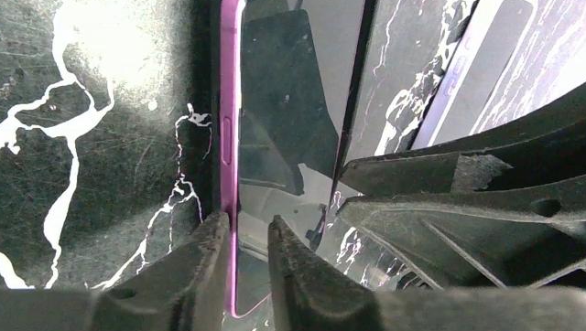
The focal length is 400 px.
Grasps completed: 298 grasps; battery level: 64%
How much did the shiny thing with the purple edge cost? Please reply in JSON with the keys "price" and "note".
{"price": null, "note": "The price can't be told from the photo."}

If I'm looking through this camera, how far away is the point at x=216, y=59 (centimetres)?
12.6 cm.

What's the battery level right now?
The battery level is 64%.

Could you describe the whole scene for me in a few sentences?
A slim device with a glossy, reflective face and a purple-pink edge is seen up close against a dark surface with white marble-like veins. Blurry dark gripper tips poke in at the bottom, and large black angular parts reach in from the right. Another pale purple edge shows near the upper right.

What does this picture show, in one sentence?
It shows a close-up of a shiny, purple-edged, phone-like object by a dark, white-veined surface, with black gripper parts around it.

